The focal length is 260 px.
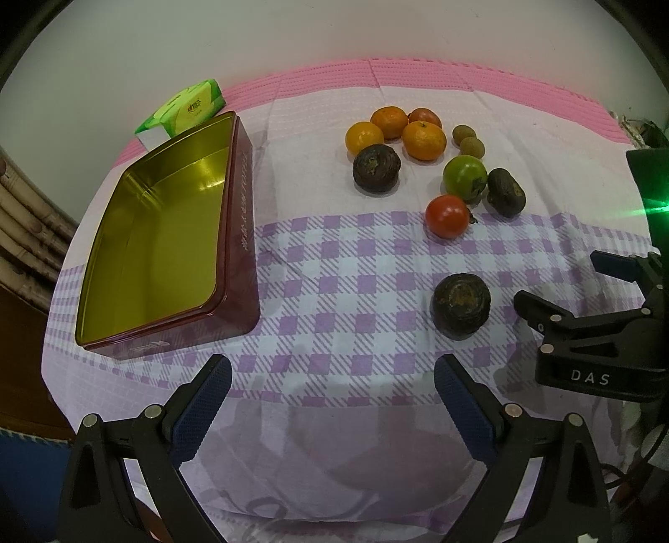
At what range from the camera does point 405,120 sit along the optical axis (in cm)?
20.4

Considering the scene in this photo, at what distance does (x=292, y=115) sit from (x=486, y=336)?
1.037 ft

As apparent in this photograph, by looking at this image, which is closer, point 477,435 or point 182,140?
point 477,435

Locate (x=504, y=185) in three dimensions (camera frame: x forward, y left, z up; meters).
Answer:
(0.153, -0.130, 0.075)

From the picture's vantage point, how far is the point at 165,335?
0.14 meters

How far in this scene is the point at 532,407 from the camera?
4.54 inches

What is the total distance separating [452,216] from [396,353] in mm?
95

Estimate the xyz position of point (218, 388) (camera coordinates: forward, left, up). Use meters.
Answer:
(0.091, 0.046, -0.042)

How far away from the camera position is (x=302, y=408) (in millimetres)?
142

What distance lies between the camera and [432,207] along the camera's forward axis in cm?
16.0

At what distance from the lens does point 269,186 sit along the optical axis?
0.22 m

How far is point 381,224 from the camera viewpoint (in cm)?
18.5

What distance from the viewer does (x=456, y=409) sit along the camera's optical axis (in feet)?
0.27

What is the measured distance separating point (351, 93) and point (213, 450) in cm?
41.5

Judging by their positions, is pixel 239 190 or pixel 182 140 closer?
pixel 239 190

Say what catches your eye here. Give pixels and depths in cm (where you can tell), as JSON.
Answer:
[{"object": "tablecloth", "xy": [356, 267], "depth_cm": 17.4}, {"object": "pale wall", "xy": [335, 33]}, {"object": "red tomato", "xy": [446, 216], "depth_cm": 15.4}, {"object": "green tomato", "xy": [463, 175], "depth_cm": 15.9}, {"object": "toffee tin", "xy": [241, 233], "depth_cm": 17.0}, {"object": "green tissue pack", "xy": [187, 107], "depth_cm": 27.2}]

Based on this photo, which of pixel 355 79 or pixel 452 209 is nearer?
pixel 452 209

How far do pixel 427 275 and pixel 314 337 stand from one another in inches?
3.31
